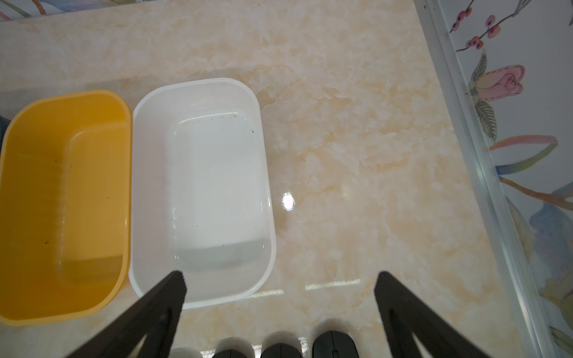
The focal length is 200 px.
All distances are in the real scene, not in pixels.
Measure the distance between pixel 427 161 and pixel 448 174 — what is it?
0.034m

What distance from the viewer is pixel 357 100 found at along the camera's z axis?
32.1 cm

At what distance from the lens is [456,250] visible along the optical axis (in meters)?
0.274

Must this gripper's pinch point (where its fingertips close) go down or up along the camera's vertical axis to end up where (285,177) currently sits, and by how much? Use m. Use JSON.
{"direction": "up", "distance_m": 0.044}

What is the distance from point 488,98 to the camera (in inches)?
13.38

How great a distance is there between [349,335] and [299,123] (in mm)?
280

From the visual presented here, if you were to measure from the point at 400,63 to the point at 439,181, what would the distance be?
19.0cm

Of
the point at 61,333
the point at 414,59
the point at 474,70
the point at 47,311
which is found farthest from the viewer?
the point at 474,70

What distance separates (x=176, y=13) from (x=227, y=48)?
12.0 centimetres

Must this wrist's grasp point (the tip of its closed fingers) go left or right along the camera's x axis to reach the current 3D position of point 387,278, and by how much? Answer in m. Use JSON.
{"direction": "right", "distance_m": 0.046}

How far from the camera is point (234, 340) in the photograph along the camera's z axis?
0.258m

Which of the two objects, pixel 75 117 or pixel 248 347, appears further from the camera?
pixel 75 117

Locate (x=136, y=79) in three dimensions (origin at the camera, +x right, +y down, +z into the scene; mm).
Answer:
(-241, -144, 336)

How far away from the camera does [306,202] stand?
0.957ft

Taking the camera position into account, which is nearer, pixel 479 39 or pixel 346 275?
pixel 346 275

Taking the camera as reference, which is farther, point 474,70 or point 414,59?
point 474,70

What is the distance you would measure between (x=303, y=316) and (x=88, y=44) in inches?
21.28

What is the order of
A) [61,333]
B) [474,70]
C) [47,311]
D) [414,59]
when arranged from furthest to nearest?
[474,70] → [414,59] → [61,333] → [47,311]

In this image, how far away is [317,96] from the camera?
12.76 inches

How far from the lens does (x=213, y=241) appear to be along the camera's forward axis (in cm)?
28.1

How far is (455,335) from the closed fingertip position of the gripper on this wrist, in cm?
6.3

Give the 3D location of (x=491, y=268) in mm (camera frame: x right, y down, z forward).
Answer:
(284, 121, 269)

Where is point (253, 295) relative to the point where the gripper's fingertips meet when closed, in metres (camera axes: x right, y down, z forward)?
(-0.036, 0.104, 0.173)

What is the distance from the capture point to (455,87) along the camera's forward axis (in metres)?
0.353

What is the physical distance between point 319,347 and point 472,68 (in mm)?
493

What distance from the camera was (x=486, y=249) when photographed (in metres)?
0.273

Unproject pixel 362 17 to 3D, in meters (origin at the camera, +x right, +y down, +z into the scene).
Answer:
(0.145, -0.253, 0.352)
